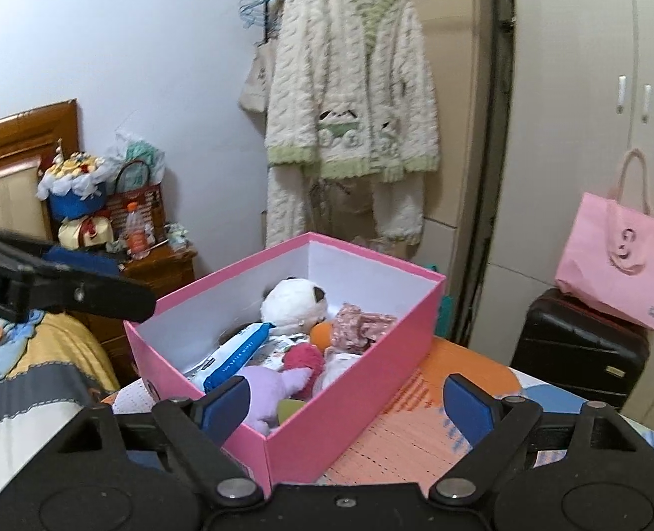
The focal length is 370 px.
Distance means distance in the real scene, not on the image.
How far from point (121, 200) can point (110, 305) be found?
1179 mm

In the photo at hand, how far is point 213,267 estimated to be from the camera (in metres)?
1.59

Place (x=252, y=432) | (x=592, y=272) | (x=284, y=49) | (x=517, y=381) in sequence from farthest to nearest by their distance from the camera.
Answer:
(x=284, y=49) → (x=592, y=272) → (x=517, y=381) → (x=252, y=432)

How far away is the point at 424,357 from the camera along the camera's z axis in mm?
437

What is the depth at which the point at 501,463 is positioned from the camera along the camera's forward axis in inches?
2.32

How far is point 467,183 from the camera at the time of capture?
117.3 centimetres

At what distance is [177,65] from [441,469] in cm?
146.0

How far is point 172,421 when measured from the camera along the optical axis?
76 millimetres

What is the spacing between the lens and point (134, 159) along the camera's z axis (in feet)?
3.63

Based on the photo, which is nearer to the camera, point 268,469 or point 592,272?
point 268,469

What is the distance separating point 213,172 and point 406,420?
134.5 cm

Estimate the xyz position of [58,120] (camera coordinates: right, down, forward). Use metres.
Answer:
(-0.916, -0.517, 0.948)

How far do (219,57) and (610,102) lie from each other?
1.34 metres

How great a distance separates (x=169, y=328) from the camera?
1.178ft

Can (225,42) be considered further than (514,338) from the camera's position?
Yes

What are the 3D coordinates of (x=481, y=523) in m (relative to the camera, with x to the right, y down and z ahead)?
(0.023, 0.038, 0.042)

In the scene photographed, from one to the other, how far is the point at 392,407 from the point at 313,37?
88.3 cm

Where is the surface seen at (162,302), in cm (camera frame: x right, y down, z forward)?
(-16.6, 3.4, 34.6)

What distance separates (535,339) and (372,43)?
922 mm

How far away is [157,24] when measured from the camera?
3.438ft

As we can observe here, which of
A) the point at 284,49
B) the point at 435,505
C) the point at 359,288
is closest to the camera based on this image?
the point at 435,505

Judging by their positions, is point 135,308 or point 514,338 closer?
point 135,308

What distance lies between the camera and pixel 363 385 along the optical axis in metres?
0.29
